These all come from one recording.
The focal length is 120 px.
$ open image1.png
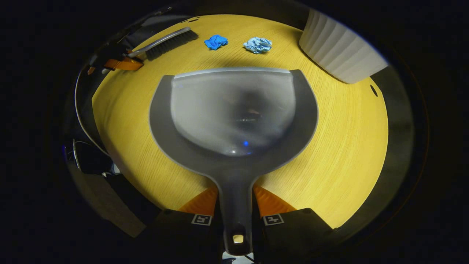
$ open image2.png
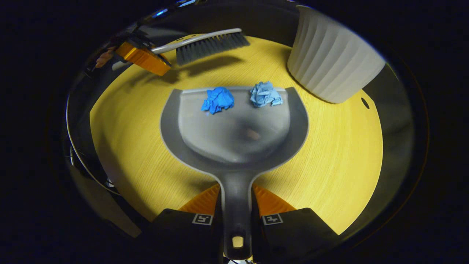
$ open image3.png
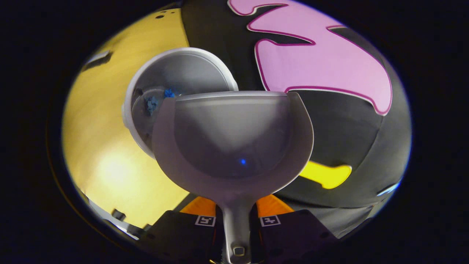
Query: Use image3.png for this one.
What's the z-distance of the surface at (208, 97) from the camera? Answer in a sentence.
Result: Judging by eye, the surface at (208, 97) is 6.1in from the camera.
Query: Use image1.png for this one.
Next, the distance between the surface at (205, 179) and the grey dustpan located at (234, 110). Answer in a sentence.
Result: The surface at (205, 179) and the grey dustpan located at (234, 110) sit about 4.5in from each other.
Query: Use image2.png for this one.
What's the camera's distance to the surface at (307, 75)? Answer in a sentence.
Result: The depth of the surface at (307, 75) is 6.7in.
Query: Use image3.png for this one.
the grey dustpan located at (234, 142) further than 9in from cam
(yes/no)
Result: No.
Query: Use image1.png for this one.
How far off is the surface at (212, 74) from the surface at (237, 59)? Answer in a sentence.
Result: The Euclidean distance from the surface at (237, 59) to the surface at (212, 74) measures 2.5in.
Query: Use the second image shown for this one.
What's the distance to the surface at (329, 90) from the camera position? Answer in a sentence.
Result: The estimated depth of the surface at (329, 90) from the camera is 6.0in.
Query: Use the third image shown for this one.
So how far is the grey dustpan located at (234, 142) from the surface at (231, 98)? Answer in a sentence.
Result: The distance from the grey dustpan located at (234, 142) to the surface at (231, 98) is 2.8in.
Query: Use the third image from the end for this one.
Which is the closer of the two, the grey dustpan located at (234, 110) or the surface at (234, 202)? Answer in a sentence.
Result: When the grey dustpan located at (234, 110) and the surface at (234, 202) are compared by distance to the camera, the closer is the surface at (234, 202).
